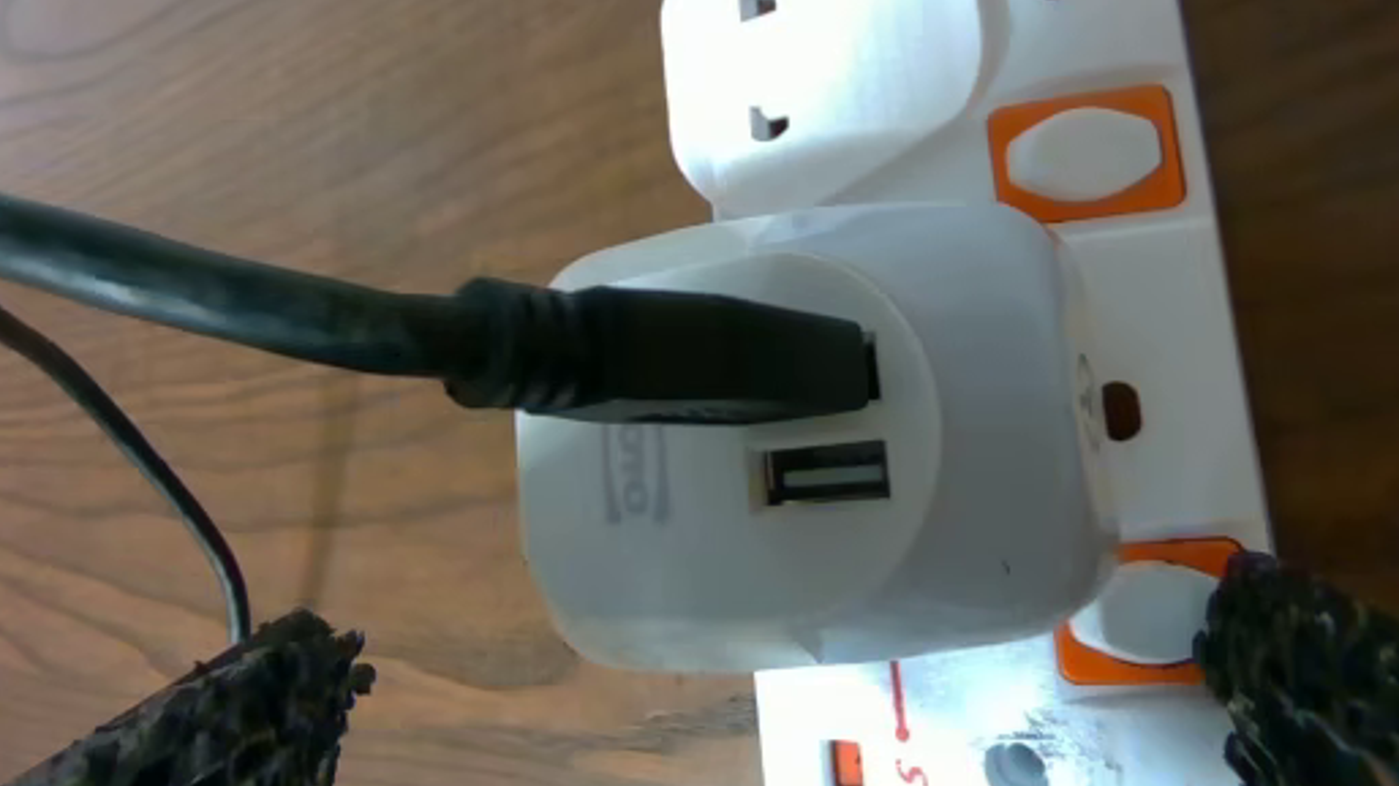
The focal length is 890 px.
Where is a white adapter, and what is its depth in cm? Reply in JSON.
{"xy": [877, 534], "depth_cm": 8.1}
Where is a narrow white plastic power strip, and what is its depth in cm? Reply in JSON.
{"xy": [926, 25], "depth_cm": 11.1}
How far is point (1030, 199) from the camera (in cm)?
10.8
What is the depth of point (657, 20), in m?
0.17
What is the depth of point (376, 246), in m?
0.21
